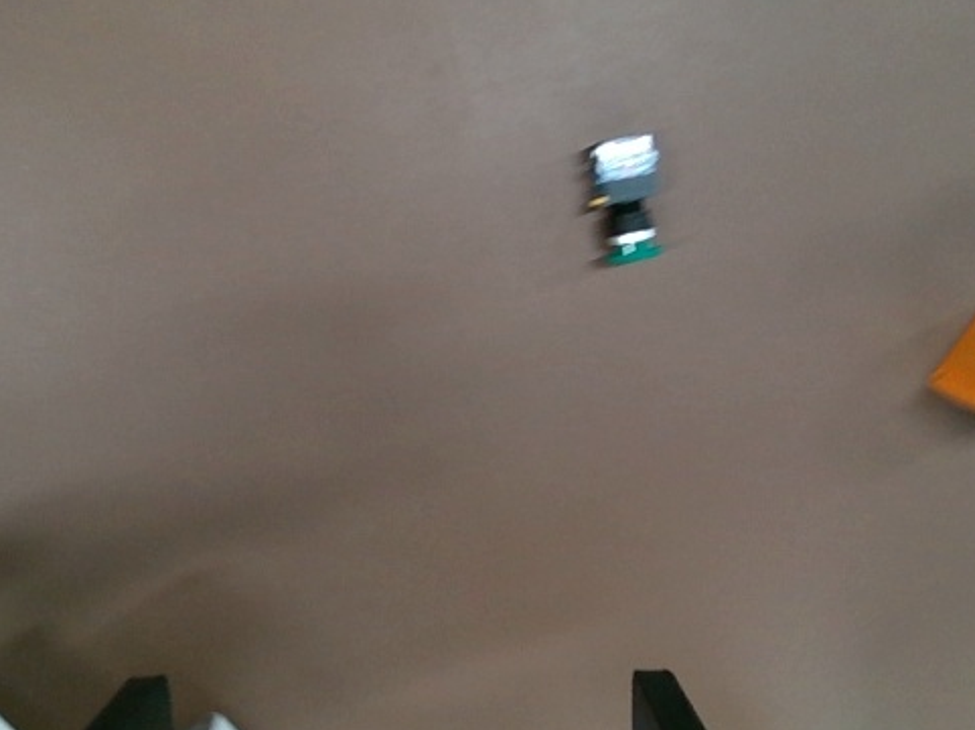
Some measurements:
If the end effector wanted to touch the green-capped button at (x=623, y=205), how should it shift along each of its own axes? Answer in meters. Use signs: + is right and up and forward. 0.123, 0.145, 0.362
